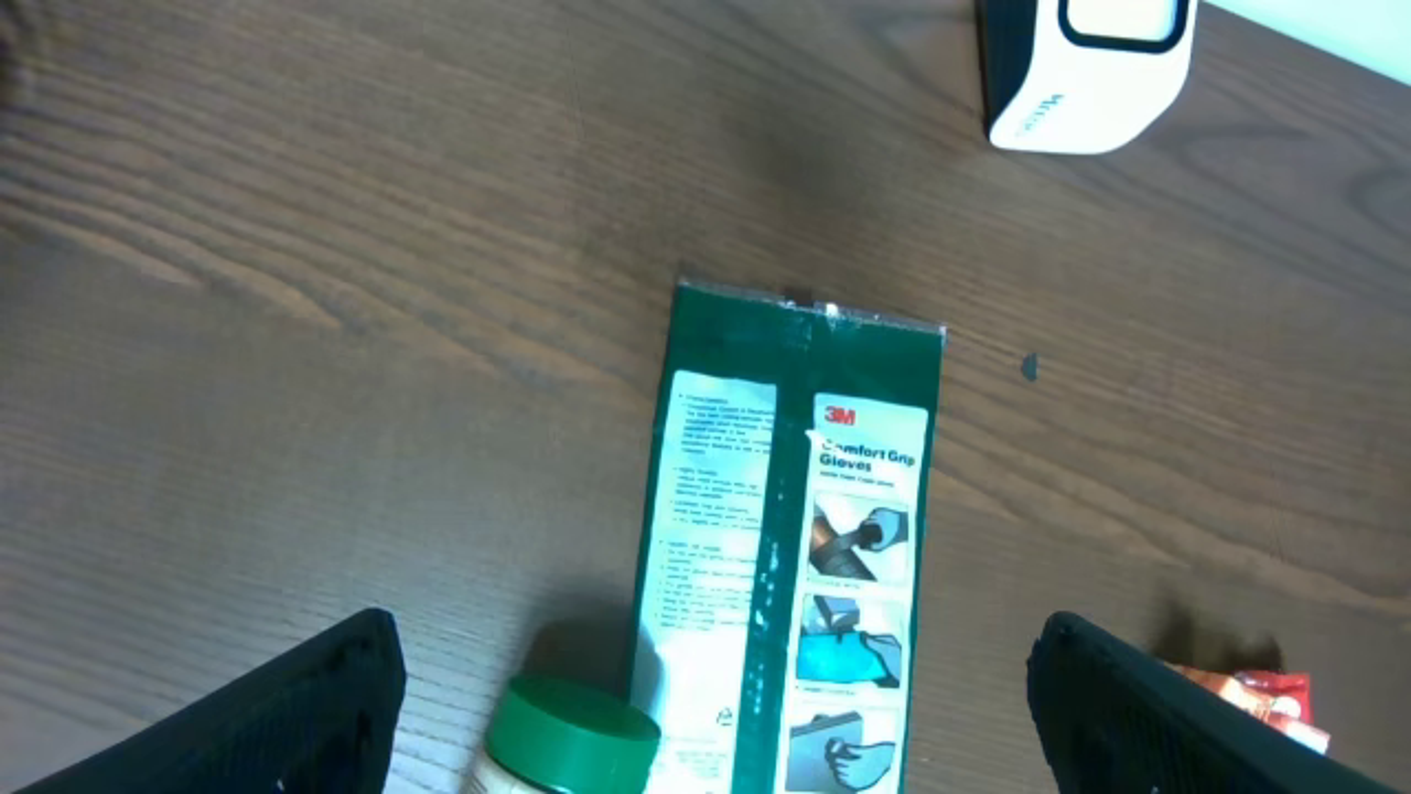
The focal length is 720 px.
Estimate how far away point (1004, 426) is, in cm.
37.7
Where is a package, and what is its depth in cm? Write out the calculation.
Location: (801, 384)
Edge pixels: (642, 536), (918, 563)
Size in the image = √((918 − 642)² + (563 − 536)²) = 277 px
Physical size ≈ 13.5 cm
Distance = focal length × physical size / size in the image = 720 × 13.5 / 277 = 35.1 cm
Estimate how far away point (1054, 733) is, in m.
0.088
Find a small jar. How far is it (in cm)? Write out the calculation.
Location: (569, 739)
Edge pixels: (488, 734), (660, 734)
Size in the image = 660 − 488 = 172 px
Physical size ≈ 6.5 cm
Distance = focal length × physical size / size in the image = 720 × 6.5 / 172 = 27.2 cm
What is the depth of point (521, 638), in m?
0.318
